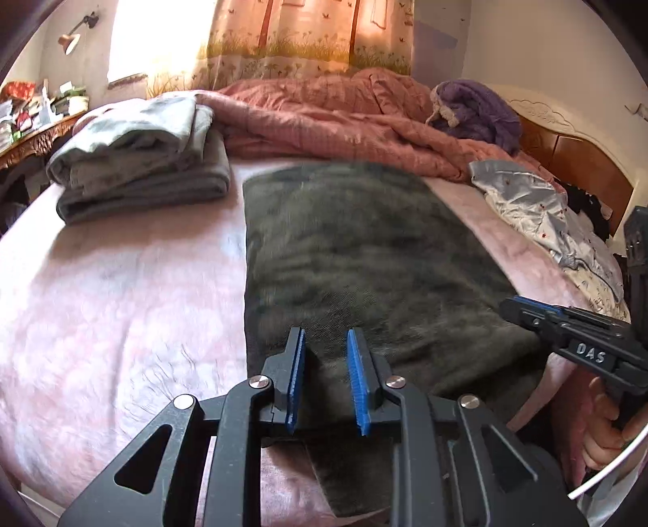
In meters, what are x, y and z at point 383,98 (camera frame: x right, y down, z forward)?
(0.226, -0.641, 0.749)

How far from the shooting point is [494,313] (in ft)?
0.527

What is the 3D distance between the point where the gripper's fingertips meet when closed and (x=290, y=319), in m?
0.023

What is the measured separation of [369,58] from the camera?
1030mm

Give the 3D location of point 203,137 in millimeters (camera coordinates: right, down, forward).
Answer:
(-171, -191, 291)

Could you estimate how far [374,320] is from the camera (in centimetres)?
14.0

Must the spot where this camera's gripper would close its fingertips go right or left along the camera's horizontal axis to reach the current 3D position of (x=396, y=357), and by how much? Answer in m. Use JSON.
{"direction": "right", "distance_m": 0.040}

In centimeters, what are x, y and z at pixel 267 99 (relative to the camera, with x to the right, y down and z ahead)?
(-15.1, -47.2, 55.9)

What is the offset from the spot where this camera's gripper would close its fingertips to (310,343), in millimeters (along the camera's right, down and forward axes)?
(-7, 5, 0)

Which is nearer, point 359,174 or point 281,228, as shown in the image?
point 281,228

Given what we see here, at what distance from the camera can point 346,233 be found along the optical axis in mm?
180

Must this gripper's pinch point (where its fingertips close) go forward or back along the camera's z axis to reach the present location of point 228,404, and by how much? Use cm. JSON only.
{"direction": "back", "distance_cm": 6.5}

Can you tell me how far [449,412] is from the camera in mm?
64

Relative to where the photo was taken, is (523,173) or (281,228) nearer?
(281,228)

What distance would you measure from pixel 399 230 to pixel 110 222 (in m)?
0.362

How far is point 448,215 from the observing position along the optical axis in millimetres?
247

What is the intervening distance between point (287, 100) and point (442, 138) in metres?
0.423

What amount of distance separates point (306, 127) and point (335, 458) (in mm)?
531

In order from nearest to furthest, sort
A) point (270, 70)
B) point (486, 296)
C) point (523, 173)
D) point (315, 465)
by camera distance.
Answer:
point (315, 465) → point (486, 296) → point (523, 173) → point (270, 70)

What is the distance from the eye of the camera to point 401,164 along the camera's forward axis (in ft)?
1.669

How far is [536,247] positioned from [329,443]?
18.97 inches

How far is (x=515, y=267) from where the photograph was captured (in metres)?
0.281

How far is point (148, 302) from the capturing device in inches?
6.65

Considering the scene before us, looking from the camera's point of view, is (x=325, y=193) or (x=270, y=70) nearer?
(x=325, y=193)

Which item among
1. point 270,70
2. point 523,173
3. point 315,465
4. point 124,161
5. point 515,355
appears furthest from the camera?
point 270,70

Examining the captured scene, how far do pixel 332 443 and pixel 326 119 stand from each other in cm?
59.8

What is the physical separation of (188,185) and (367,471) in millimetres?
353
